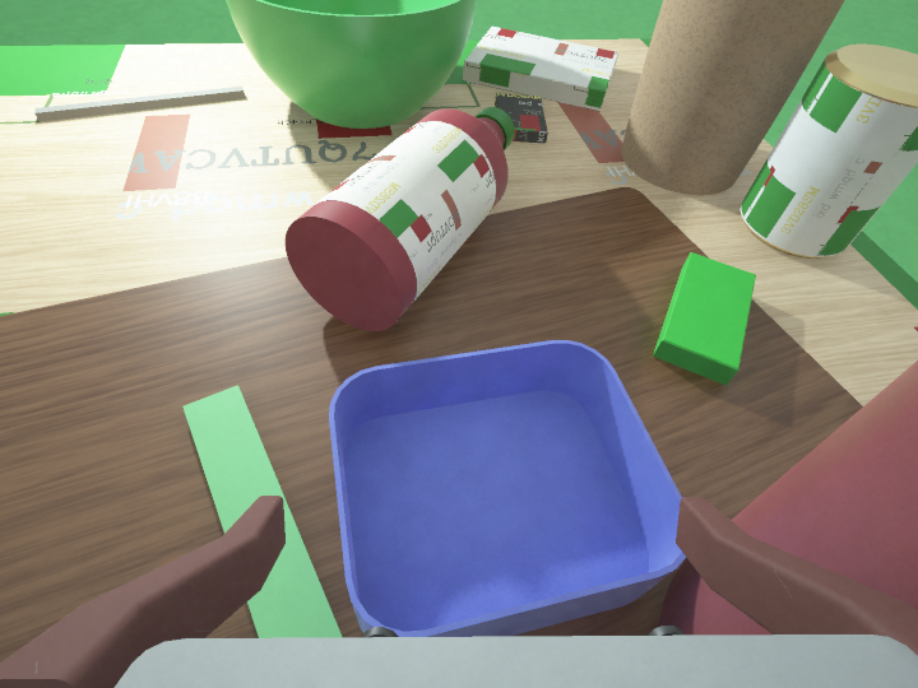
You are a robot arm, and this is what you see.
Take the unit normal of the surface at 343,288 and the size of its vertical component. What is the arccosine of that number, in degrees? 90°
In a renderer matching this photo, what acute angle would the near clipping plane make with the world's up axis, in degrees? 50°
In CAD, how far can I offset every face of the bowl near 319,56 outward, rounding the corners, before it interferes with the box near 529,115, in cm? 5 cm
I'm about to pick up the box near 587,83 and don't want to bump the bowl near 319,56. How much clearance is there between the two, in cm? 3 cm
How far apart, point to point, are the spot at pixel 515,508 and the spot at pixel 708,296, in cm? 17 cm
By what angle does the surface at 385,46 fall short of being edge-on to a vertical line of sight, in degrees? 7°
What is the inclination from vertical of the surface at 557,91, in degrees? 0°
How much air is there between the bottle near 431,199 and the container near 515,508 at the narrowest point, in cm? 4 cm
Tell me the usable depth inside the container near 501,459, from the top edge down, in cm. 4 cm
